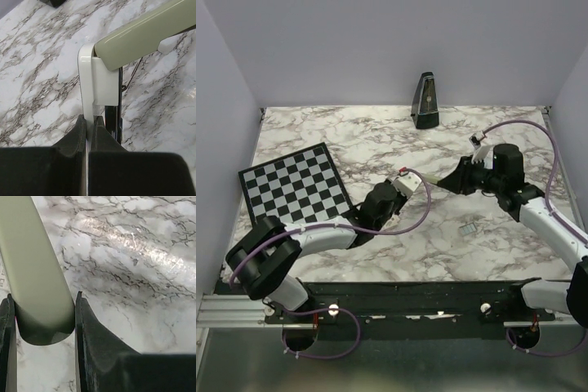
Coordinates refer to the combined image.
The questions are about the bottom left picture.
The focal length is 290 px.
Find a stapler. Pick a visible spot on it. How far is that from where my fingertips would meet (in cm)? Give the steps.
Where the fingertips would meet: pixel (50, 303), depth ≈ 14.9 cm
Stapler: pixel (26, 255), depth ≈ 15.6 cm
Ahead = object depth − fingertip depth = 15.6 − 14.9 = 0.7 cm
Right of the fingertips ≈ -1.3 cm
Down from the fingertips ≈ -2.5 cm
Total distance = √(ahead² + right² + down²) = √(0.7² + (-1.3)² + (-2.5)²) = 2.9 cm
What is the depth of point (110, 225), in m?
0.33
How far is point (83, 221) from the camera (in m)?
0.34
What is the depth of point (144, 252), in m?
0.30
